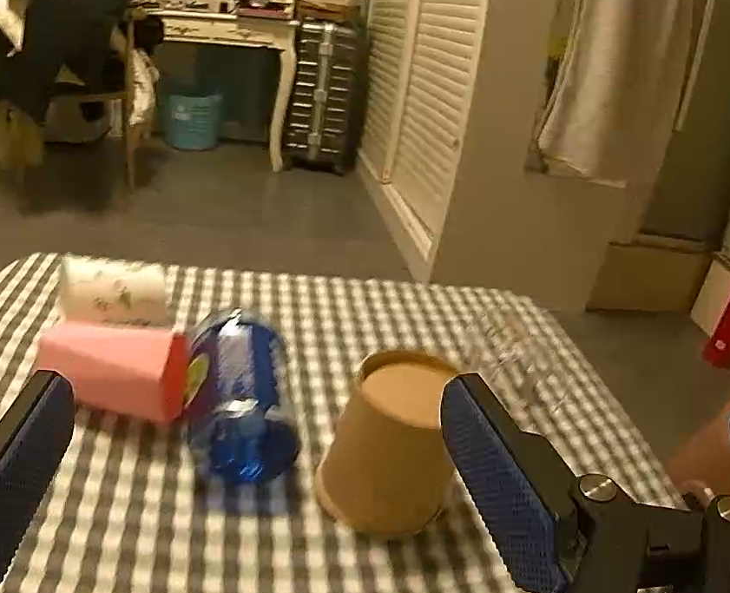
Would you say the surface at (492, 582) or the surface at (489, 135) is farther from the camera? the surface at (489, 135)
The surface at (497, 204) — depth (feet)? 5ft
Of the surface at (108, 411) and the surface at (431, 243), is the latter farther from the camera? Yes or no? yes
